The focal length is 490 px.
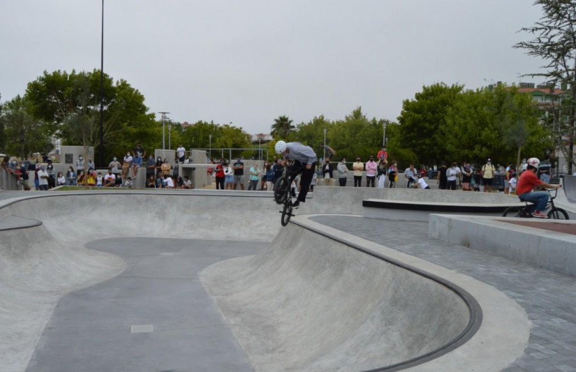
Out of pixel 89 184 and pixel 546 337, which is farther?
pixel 89 184

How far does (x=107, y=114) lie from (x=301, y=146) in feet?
171

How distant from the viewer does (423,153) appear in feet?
190

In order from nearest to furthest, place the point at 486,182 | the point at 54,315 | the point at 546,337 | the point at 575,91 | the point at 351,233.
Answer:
the point at 546,337
the point at 54,315
the point at 351,233
the point at 486,182
the point at 575,91

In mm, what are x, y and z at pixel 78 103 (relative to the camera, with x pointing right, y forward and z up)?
(-23439, 54906, 9232)

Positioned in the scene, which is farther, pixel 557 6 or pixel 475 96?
pixel 475 96

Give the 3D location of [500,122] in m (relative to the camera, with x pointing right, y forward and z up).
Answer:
(15.97, 36.97, 4.77)

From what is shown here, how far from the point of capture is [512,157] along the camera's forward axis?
1829 inches

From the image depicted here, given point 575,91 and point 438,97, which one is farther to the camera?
point 438,97

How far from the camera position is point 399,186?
2750cm

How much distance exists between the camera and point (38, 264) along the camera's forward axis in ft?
36.1

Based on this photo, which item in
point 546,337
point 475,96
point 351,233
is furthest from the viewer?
point 475,96

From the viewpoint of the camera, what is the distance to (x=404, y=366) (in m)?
3.37

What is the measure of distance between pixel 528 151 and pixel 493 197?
106 ft

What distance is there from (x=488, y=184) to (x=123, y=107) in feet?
147

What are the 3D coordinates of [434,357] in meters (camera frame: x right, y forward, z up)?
(1.05, 3.50, -1.22)

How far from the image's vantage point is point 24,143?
261ft

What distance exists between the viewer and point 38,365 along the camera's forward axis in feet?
19.4

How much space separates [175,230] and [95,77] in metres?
42.4

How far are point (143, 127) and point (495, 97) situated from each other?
1544 inches

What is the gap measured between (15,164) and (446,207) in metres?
22.0

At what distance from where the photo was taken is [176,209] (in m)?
19.0

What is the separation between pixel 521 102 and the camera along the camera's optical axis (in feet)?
152
